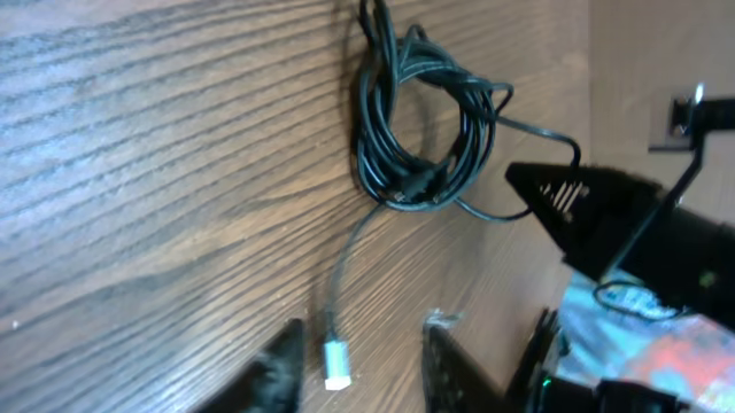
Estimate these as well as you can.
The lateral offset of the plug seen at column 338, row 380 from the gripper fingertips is 0.016 m left.
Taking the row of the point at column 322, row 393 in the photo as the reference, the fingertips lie above it.
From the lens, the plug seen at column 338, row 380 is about 0.207 m away.
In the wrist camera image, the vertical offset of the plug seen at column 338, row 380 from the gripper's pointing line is 0.106 m down.
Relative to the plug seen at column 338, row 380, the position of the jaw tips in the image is higher.
